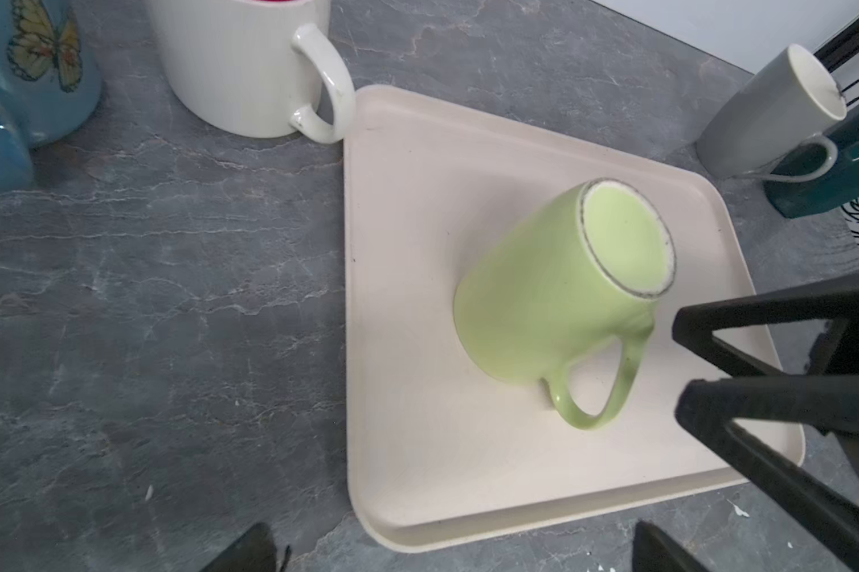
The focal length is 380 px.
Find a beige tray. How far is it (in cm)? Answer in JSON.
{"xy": [469, 462], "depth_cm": 21.7}
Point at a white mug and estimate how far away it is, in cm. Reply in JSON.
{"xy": [249, 54], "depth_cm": 17.7}
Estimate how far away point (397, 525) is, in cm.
19.2
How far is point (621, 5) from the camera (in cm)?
49.9
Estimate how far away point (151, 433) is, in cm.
16.7
